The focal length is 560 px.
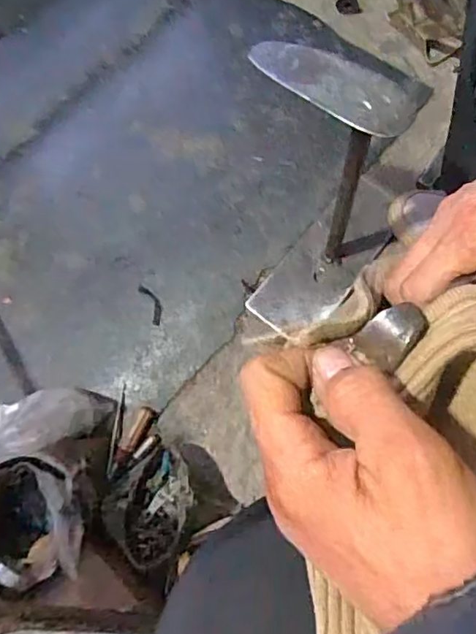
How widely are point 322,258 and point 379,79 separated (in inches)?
13.55

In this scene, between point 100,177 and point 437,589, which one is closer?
point 437,589

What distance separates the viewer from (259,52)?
461 millimetres

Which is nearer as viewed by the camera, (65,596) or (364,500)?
(364,500)

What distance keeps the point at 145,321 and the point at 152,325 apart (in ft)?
0.04

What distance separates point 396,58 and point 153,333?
0.55m

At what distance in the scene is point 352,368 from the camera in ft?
0.74

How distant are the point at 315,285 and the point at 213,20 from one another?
0.48 meters

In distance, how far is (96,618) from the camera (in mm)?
536

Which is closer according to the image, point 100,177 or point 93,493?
point 93,493

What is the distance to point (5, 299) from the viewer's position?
2.634ft

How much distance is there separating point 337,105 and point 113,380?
474mm

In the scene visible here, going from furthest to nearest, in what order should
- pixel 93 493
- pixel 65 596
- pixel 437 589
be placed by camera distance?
pixel 93 493 > pixel 65 596 > pixel 437 589

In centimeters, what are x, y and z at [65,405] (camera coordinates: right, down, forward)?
(-18.4, 8.7, 70.1)

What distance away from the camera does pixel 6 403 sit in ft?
2.50

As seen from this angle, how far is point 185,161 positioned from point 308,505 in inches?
26.65

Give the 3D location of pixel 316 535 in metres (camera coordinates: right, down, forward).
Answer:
(0.030, 0.072, 0.211)

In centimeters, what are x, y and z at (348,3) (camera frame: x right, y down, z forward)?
(18.2, -52.3, 82.8)

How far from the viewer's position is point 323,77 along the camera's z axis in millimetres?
428

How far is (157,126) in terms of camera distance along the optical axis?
0.83 metres

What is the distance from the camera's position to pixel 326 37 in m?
0.83

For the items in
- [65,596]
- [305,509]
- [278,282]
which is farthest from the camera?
[278,282]

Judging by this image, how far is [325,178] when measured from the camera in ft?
2.57
